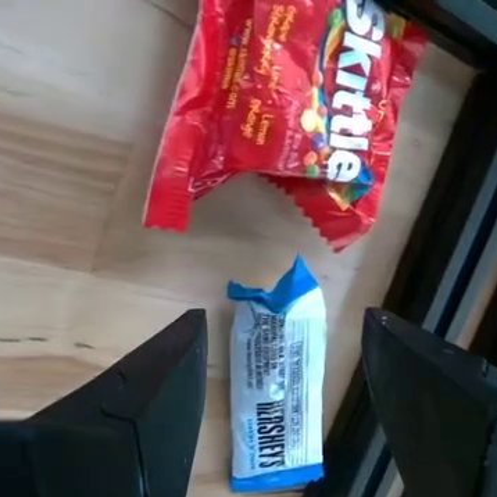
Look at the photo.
jaw tip to the black frame rail distance - 7.6 centimetres
the slim blue-and-white candy bar ahead of fingertips along the tool axis - 1.9 centimetres
tool tip to the red candy packet along axis - 2.0 centimetres
